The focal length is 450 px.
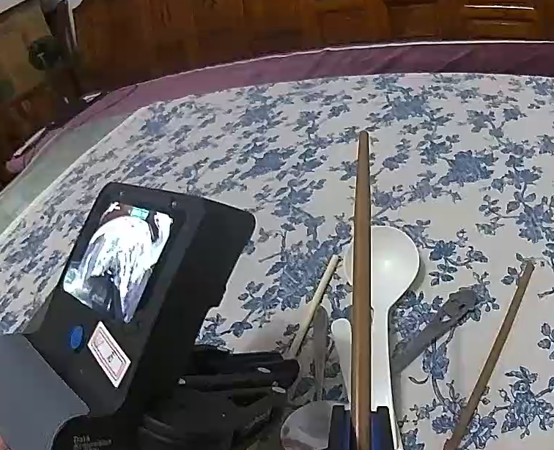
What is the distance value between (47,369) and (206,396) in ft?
0.22

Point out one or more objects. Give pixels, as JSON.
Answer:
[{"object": "dark chopstick", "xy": [358, 287]}]

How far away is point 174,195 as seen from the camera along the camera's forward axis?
0.580 feet

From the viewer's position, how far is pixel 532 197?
35.3 cm

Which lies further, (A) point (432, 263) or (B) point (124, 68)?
(B) point (124, 68)

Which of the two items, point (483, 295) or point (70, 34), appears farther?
point (70, 34)

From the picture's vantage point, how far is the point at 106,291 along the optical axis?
169mm

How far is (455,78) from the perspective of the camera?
1.982 feet

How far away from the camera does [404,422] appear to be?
233 mm

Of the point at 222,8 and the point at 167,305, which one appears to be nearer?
the point at 167,305

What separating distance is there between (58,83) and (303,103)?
1.65m

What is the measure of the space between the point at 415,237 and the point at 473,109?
0.26 meters

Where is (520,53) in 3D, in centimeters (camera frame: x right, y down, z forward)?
(56.2, -45.1, 93.6)

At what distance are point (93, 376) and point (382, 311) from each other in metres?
0.20

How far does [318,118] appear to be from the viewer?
60.3 cm

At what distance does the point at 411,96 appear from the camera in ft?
1.92

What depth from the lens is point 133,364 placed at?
14.5 centimetres

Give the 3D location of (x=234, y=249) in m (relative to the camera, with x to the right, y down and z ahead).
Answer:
(-0.016, 0.009, 0.173)
